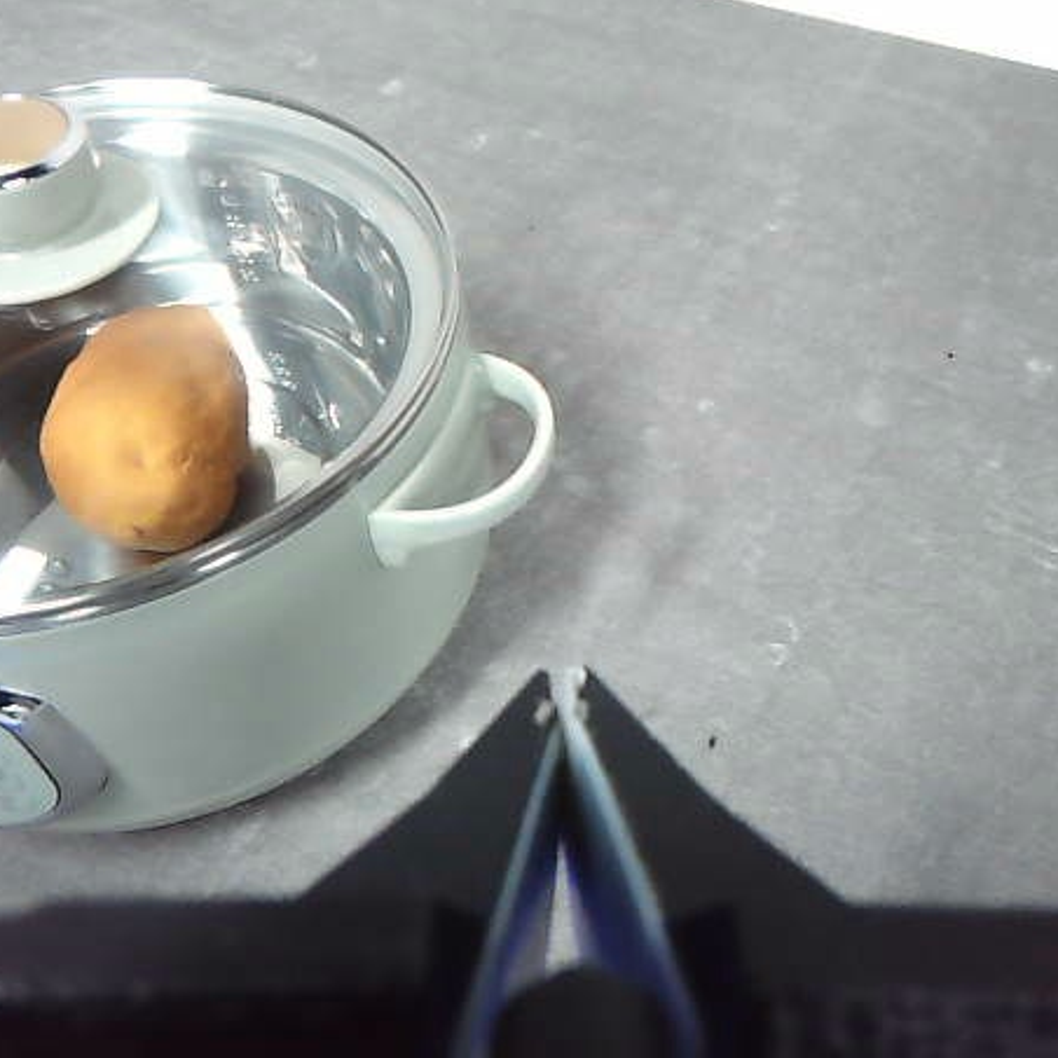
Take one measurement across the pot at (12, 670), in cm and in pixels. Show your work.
Physical size ≈ 25.7 cm
Opposite edges: (172, 820), (177, 81)
Size in the image = sqrt((177 - 172)^2 + (820 - 81)^2) = 739 px
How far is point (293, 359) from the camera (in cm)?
42.6
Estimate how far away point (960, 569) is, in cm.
42.8
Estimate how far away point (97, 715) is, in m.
0.279
